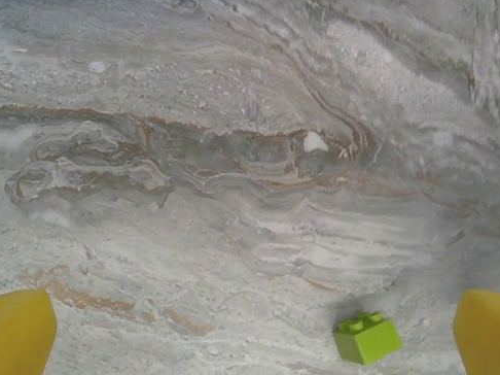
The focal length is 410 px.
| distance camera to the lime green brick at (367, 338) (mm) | 263 |
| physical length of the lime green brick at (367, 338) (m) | 0.042 |
